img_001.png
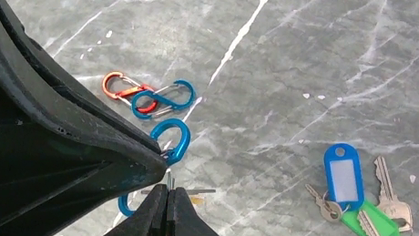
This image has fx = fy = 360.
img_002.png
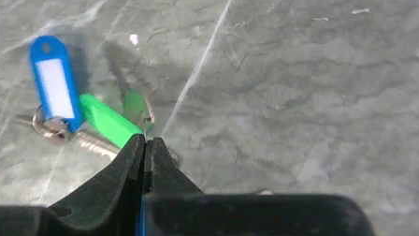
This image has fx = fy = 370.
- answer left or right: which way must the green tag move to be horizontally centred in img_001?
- left
